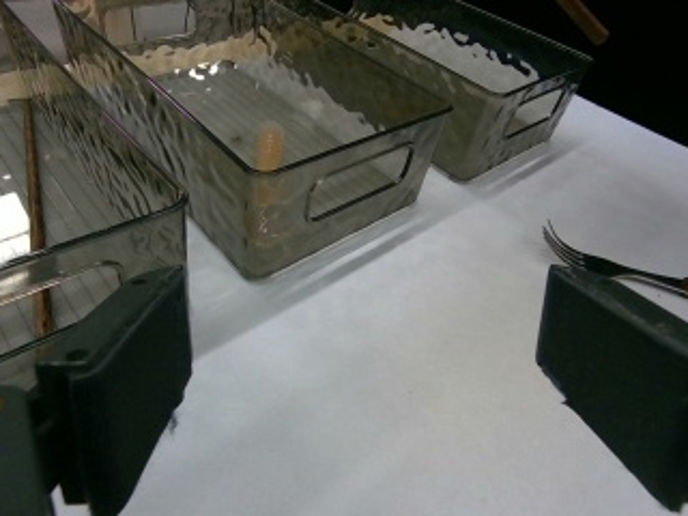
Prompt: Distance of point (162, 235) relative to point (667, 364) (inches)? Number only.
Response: 6.8

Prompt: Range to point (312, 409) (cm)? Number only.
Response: 21.6

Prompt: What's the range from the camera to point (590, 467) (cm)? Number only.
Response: 22.0

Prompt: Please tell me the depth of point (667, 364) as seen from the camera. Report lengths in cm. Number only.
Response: 6.9

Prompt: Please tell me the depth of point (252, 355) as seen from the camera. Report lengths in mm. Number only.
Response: 231

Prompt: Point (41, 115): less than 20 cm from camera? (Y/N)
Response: N

